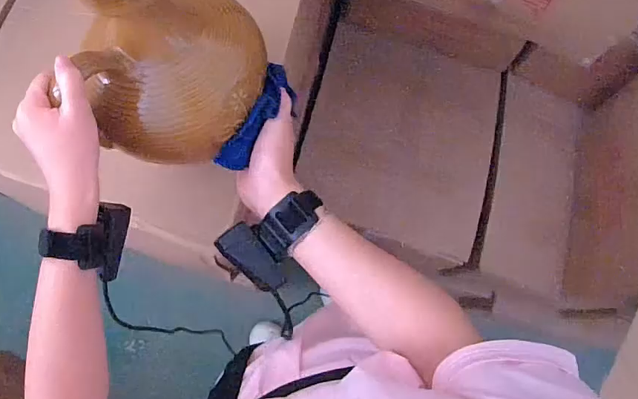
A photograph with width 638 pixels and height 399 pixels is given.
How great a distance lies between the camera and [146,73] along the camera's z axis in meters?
0.366

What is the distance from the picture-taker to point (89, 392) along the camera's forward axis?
31.7cm

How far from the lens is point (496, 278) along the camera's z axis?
0.952 m

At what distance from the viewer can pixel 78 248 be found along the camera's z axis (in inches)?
12.34

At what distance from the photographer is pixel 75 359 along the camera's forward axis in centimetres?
31.0

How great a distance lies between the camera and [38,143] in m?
0.301

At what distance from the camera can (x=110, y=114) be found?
38.1 centimetres

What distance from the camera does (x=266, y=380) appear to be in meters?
0.458

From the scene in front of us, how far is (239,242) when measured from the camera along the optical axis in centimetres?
40.8
